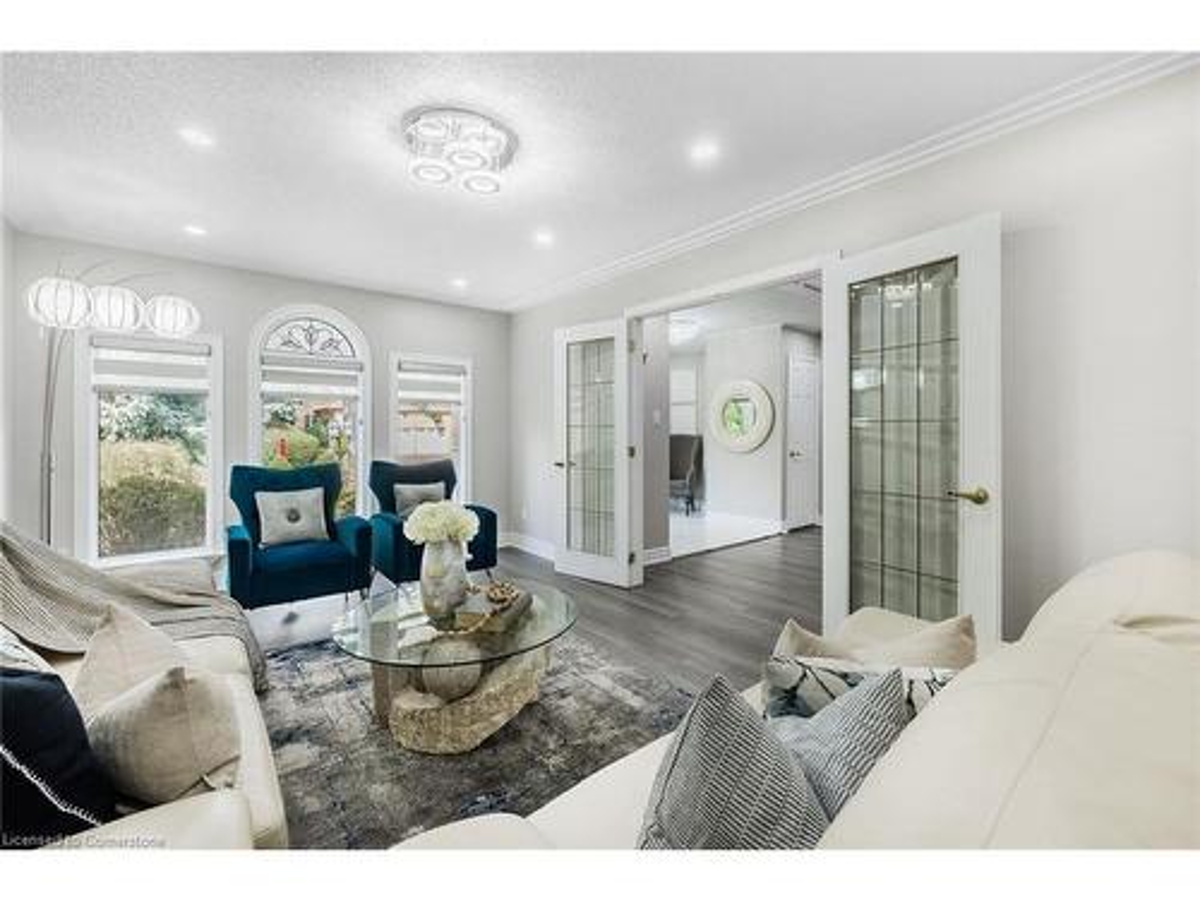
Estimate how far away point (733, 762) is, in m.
0.65
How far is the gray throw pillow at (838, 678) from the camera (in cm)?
103.0
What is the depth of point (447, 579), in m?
2.26
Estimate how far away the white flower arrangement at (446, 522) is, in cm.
224.2
